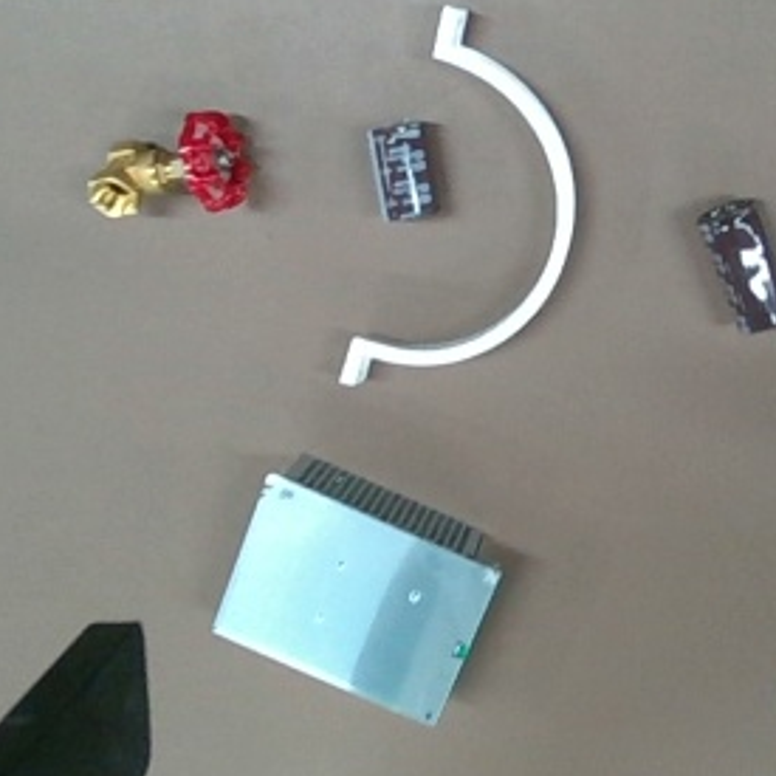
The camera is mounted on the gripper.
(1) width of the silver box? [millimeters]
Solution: 131
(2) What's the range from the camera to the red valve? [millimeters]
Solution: 532
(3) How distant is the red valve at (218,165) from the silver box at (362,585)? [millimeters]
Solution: 227
